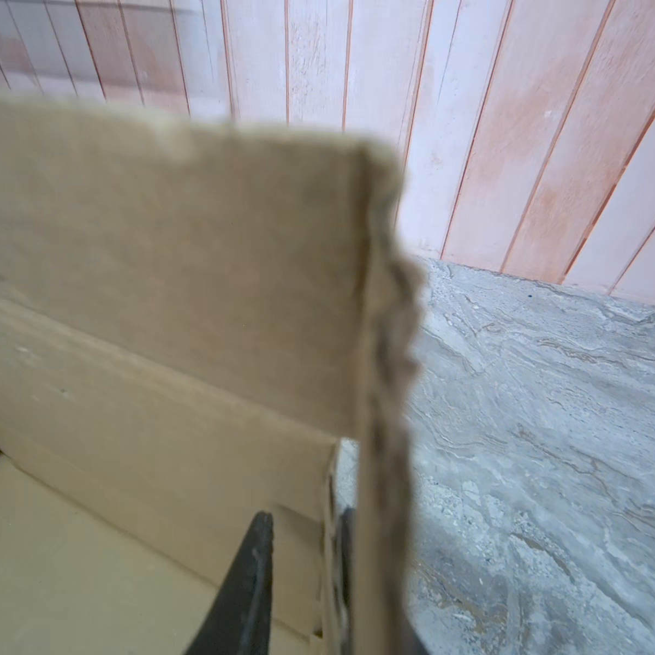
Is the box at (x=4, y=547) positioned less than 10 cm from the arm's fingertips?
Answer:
no
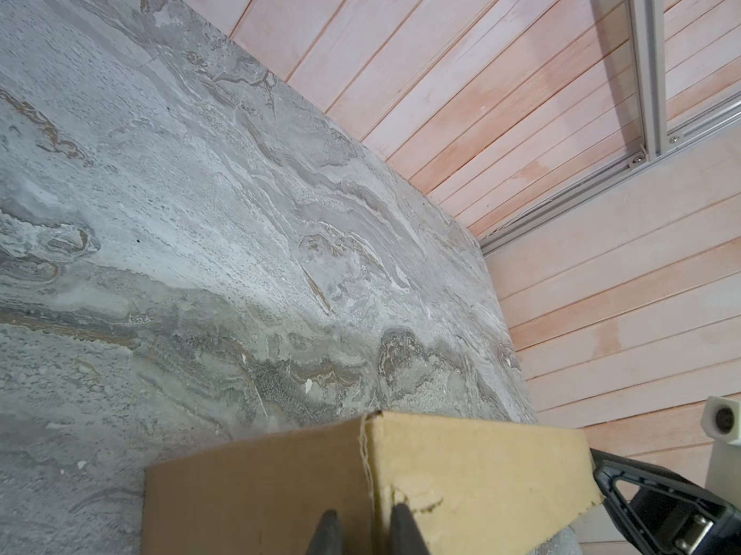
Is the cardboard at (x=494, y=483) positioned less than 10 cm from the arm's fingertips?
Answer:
yes
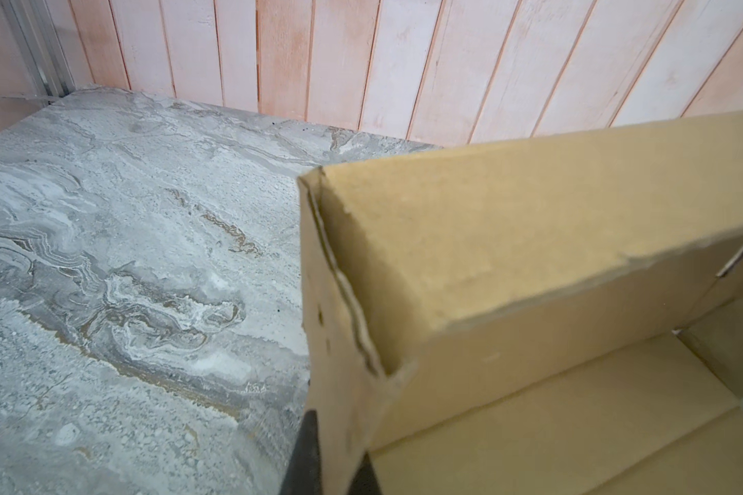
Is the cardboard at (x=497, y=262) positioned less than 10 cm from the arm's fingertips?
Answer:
yes
